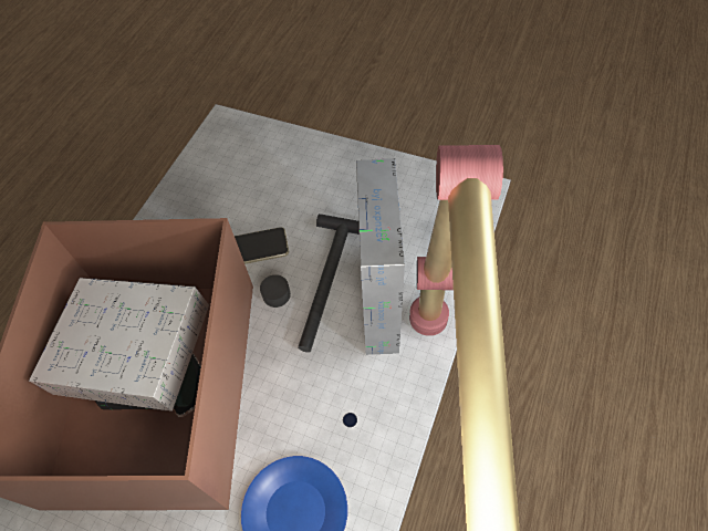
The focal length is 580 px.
> How far is the hammer at [326, 274] from where the picture was taken, in millimeters? Digits only.
1088
> In this photo, does the cylinder at [274, 291] lie less than 2000 mm from the point the shot was taken from?
yes
> Find the distance between the box at [381, 254] and the cylinder at [274, 291]. In millimeters, please. Digits only.
345
> what is distance between the hammer at [326, 274] and pixel [415, 493]
In millimeters, please. Digits only.
747
